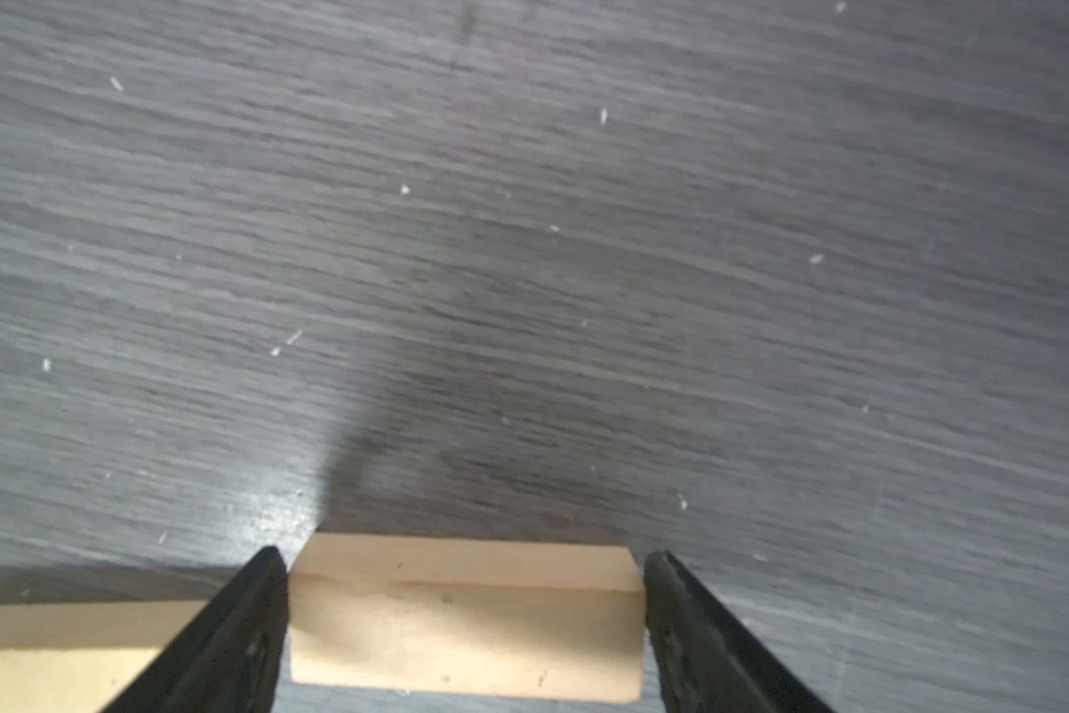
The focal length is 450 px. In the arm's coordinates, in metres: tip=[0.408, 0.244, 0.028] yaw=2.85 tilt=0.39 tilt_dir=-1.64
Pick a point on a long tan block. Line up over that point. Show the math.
Long tan block: at (414, 614)
Spot straight below the gripper: (474, 569)
Gap right in the picture ≈ -0.011 m
Gap up in the picture ≈ -0.003 m
Picture right, in the arm's axes = (cos(yaw), sin(yaw)) = (cos(2.85), sin(2.85)) = (-0.958, 0.287)
Picture up, in the arm's axes = (-sin(yaw), cos(yaw)) = (-0.287, -0.958)
Move = gap right × picture right + gap up × picture up = -0.011 × (-0.958, 0.287) + (-0.003) × (-0.287, -0.958) = (0.011, 0.000) m
New position = tip + move = (0.408, 0.244) + (0.011, 0.000) = (0.419, 0.244) m
Length of the move = √(0.011² + 0.000²) = 0.011 m
Lined up before moving (within 0.02 m)? 0.011 < 0.02, so yes
